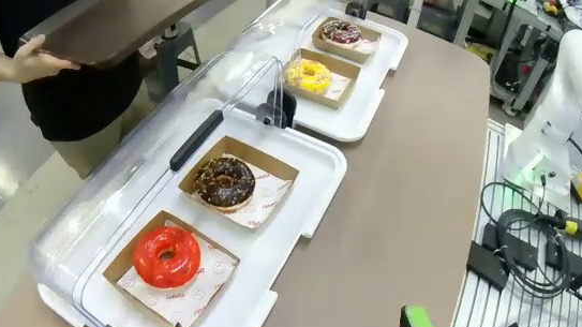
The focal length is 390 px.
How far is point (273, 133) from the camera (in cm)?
65.7
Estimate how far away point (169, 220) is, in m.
0.549
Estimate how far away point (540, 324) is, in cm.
64.3
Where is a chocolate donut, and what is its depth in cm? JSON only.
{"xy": [224, 181], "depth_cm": 58.5}
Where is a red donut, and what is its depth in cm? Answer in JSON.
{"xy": [166, 256], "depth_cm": 51.5}
